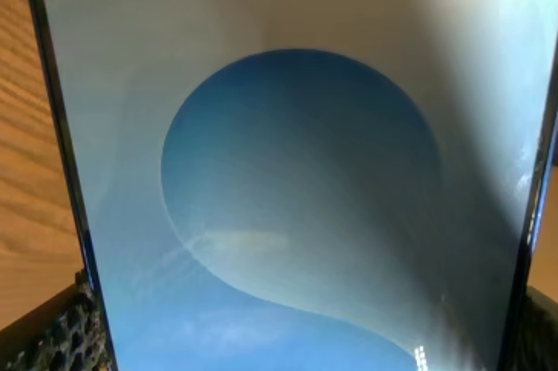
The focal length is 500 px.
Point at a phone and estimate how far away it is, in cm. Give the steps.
Location: (305, 14)
Opposite edges: (59, 136), (552, 136)
Span in pixels = 552 - 59 = 493 px
Actual span: about 7.4 cm
Depth = focal length * actual span / span in pixels = 500 * 7.4 / 493 = 7.5 cm
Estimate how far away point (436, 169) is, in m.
0.076
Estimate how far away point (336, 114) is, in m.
0.073
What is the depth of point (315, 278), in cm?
8.3
